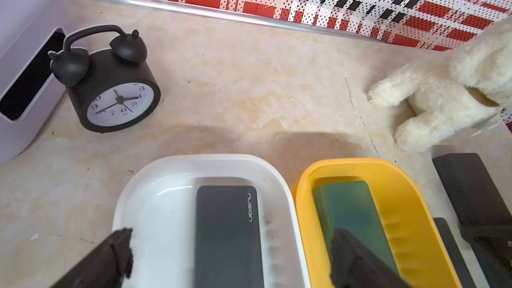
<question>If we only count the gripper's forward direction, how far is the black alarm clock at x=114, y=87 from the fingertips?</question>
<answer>14.7 centimeters in the pointing direction.</answer>
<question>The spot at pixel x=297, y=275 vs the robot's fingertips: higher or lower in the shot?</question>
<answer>The spot at pixel x=297, y=275 is lower in the shot.</answer>
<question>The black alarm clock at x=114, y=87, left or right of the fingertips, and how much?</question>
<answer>Roughly 11.2 centimeters left.</answer>
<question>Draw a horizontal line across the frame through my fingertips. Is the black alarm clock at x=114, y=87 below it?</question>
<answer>No.</answer>
